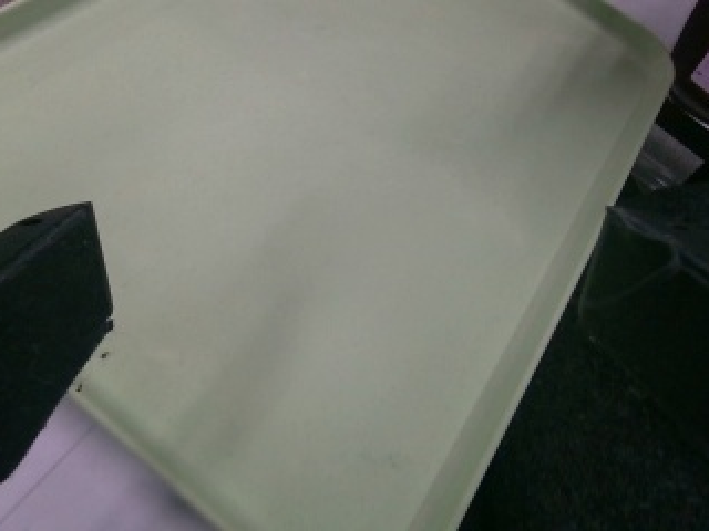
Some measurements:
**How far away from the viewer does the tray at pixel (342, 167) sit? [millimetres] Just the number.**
220

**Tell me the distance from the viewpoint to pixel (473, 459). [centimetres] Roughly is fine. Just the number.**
17

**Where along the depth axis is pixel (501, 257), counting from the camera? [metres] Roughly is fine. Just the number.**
0.23

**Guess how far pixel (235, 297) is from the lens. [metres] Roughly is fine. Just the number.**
0.18

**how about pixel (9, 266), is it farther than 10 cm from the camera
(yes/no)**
no

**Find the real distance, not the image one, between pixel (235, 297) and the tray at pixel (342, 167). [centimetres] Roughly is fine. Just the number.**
8

